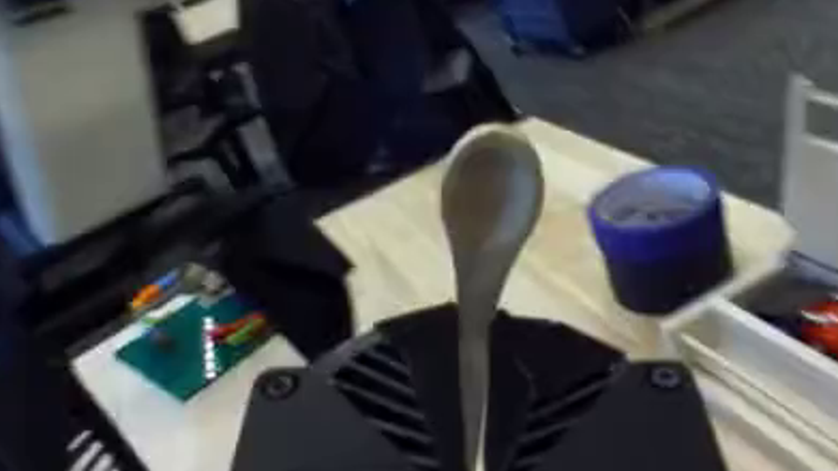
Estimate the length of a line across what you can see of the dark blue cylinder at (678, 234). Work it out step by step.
Real size: about 8.7 cm
Edge pixels: (605, 260), (725, 219)
Size in the image = sqrt((725 - 605)^2 + (260 - 219)^2) = 127 px
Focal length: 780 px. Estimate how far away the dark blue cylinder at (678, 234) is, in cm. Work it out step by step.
Depth = focal length * real size / size in the image = 780 * 8.7 / 127 = 53.4 cm
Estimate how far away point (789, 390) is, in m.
0.458
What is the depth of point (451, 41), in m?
1.720
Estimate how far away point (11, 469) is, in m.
0.274
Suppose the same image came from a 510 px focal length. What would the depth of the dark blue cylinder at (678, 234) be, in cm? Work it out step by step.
Depth = focal length * real size / size in the image = 510 * 8.7 / 127 = 34.9 cm
